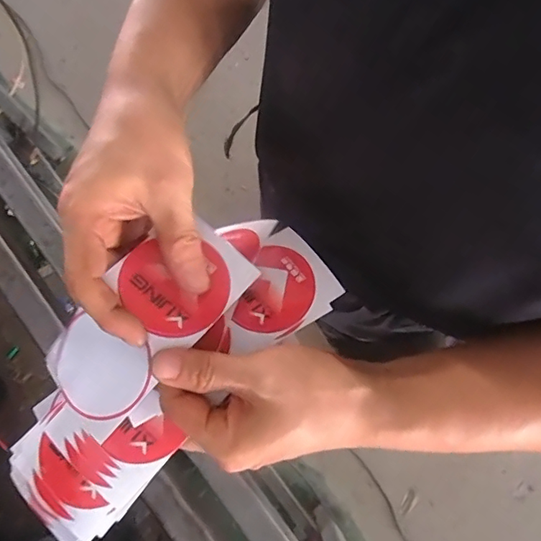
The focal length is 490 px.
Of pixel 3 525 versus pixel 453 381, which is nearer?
pixel 453 381

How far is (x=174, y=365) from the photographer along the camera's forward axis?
0.29 meters

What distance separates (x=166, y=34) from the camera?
0.32 meters

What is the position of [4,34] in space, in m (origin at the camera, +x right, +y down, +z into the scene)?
(-0.847, -0.754, 1.574)

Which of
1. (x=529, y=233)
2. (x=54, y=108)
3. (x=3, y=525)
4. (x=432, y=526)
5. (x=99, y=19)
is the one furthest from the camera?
(x=99, y=19)

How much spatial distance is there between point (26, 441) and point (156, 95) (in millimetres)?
230

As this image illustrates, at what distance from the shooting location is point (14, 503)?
0.59 meters

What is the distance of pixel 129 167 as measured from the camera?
0.29 m

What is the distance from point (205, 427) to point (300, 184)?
17.6 centimetres

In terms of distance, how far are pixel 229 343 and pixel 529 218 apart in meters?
0.19

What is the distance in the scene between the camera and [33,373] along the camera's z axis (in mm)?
603

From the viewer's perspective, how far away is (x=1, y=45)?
1.56 meters

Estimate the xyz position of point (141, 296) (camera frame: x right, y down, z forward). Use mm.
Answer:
(-79, 16, 303)

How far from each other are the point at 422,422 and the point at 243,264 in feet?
0.48

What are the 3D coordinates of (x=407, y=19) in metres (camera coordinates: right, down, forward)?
(0.059, -0.108, 0.208)

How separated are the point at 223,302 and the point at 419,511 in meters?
1.28

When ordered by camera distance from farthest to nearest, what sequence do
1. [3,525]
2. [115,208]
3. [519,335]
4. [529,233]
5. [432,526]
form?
1. [432,526]
2. [3,525]
3. [519,335]
4. [115,208]
5. [529,233]

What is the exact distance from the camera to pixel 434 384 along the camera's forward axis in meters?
0.30

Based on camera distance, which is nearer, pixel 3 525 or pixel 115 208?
pixel 115 208

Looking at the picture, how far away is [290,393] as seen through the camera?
0.918 feet

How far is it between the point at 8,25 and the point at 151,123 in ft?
5.43

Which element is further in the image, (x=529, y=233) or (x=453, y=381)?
(x=453, y=381)

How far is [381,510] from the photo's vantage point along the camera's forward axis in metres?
1.31
